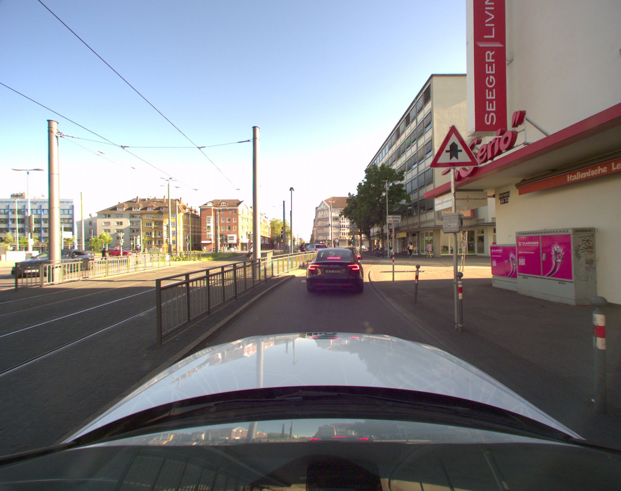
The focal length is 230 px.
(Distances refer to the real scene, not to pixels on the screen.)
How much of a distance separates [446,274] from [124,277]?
50.8 feet

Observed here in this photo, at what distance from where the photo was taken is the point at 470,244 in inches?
1056

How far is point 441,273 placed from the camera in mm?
11668

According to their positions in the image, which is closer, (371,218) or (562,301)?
(562,301)

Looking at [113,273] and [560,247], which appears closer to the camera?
[560,247]

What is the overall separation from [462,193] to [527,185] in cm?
186

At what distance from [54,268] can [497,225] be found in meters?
16.5

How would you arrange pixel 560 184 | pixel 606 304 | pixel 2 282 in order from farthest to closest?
pixel 2 282 → pixel 560 184 → pixel 606 304

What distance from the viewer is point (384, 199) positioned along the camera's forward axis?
2734 cm

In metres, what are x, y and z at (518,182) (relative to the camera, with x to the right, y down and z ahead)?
(5.81, -1.73, 6.64)

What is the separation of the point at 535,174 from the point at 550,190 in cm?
60

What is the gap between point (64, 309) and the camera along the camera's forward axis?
5.33 meters

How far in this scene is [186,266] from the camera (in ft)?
56.6

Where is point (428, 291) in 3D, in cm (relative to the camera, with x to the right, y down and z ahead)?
(348, 145, 712)

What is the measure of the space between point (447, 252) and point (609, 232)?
21971 mm

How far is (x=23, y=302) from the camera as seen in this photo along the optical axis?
640 centimetres

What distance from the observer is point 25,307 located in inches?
228

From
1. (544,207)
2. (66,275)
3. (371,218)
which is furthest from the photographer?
(371,218)

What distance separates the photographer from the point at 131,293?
7.28 m

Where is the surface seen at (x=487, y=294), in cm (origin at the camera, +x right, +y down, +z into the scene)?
(478, 138, 643)

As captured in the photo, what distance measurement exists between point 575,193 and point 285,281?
29.2ft

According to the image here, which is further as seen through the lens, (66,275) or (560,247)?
(66,275)

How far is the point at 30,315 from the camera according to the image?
4984mm
